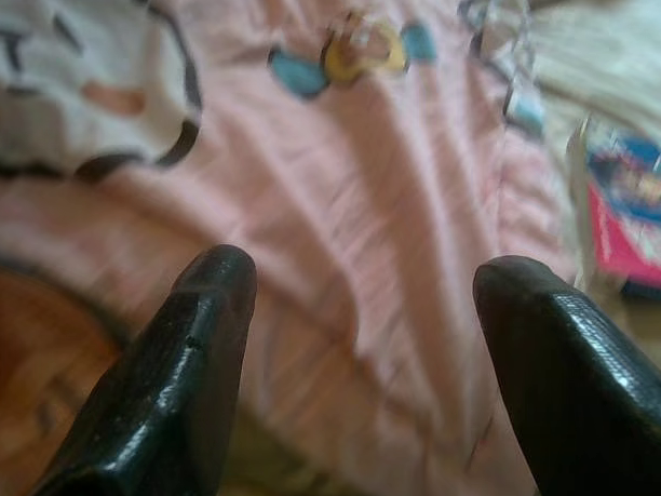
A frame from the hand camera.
Operator: Depth-wise, the spot at (58,281) or the spot at (463,358): which comes first?
(a) the spot at (58,281)
(b) the spot at (463,358)
Robot: a
Operator: For this image, determine the depth of the blanket @ (344,205).
(a) 898 millimetres
(b) 253 millimetres
(c) 135 millimetres
(d) 477 millimetres
Robot: b
Operator: Give me the depth of the spot at (362,284).
(a) 412 millimetres
(b) 232 millimetres
Robot: b
Operator: If I drew a straight line from the blanket @ (344,205) to the spot at (463,358), how long would it be?
(a) 341 millimetres
(b) 105 millimetres
(c) 189 millimetres
Robot: b
Operator: How far away does the spot at (594,169) sit from the point where this was shot?
(a) 317 millimetres
(b) 210 millimetres
(c) 139 millimetres
Robot: a
